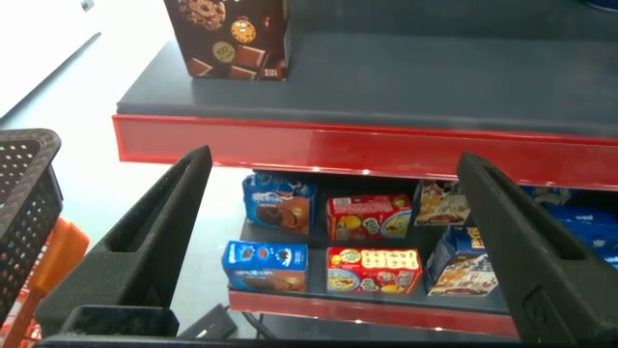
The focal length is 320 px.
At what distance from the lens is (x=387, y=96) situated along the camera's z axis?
0.850 ft

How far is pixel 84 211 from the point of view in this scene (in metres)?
1.311

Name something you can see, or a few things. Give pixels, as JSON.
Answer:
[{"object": "black mesh basket", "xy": [24, 193]}]

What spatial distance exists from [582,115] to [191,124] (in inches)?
12.04

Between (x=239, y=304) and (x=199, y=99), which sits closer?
(x=199, y=99)

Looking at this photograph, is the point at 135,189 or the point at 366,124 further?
the point at 135,189

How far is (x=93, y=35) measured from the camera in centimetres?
214.2

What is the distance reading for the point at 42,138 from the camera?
0.316m

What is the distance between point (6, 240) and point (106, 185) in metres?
1.301

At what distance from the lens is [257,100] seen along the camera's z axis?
257 mm

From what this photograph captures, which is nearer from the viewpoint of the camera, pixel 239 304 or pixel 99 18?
pixel 239 304

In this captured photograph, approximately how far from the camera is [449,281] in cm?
49.7

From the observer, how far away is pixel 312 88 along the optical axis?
0.877ft

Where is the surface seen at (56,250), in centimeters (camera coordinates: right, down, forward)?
(-26.1, 7.6, 32.2)

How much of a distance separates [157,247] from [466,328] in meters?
0.595

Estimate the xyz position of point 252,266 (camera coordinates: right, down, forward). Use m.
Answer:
(-0.088, 0.140, 0.496)

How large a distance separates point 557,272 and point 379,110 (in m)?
0.188

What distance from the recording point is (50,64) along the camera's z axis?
1.852m
